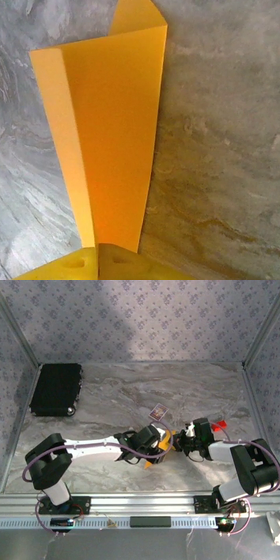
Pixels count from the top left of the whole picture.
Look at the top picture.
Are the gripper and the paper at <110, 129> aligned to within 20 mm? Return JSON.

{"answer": false}

